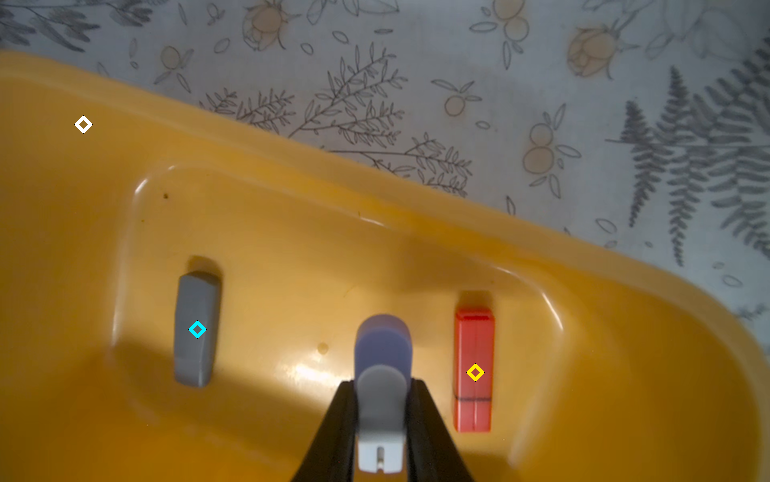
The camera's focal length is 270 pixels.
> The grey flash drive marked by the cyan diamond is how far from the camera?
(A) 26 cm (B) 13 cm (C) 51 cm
B
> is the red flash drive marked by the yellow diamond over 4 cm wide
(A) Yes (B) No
B
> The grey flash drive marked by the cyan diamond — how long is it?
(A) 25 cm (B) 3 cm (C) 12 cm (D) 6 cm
D
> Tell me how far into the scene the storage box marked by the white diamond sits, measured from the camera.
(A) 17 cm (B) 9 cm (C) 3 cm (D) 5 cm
B
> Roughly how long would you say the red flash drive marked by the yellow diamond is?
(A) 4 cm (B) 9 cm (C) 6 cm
C
